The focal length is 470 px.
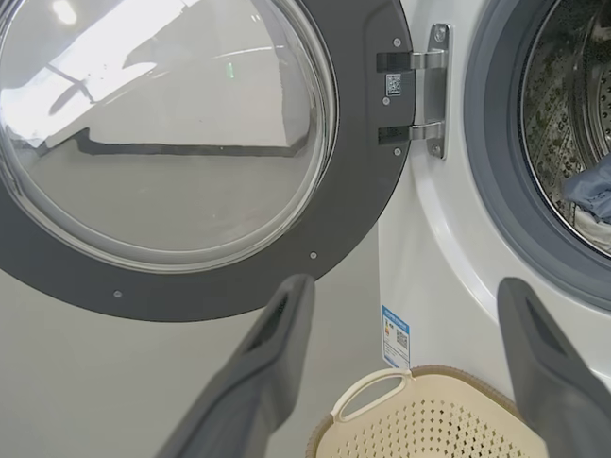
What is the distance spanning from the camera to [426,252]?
1.691ft

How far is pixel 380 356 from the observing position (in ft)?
2.400

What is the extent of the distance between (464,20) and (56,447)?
2.287 ft

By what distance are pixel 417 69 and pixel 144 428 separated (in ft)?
1.873

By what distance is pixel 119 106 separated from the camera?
15.14 inches

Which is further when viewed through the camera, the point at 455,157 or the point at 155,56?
the point at 455,157

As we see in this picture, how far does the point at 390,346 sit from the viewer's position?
2.145 feet

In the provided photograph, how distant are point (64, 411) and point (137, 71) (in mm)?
533

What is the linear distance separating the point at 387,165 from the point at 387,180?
0.017 m

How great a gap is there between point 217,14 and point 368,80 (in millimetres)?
137

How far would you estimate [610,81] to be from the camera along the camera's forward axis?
1.776 ft

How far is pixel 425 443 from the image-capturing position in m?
0.545

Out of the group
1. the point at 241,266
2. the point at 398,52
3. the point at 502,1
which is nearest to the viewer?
the point at 502,1

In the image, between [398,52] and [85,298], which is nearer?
[398,52]

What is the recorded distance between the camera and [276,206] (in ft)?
1.486

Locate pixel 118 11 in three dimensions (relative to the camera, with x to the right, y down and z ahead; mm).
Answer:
(-135, -159, 359)

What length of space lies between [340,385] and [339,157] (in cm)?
39.0

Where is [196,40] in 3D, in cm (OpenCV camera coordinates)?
(-8.2, -14.6, 37.2)

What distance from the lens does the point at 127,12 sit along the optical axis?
1.181ft

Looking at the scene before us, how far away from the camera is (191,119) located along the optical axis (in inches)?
15.60

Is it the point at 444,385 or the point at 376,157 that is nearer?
the point at 376,157

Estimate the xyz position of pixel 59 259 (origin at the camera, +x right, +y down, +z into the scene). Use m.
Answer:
(-0.216, 0.026, 0.454)

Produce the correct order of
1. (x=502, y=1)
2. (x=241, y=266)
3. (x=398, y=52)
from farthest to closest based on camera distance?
(x=241, y=266), (x=398, y=52), (x=502, y=1)
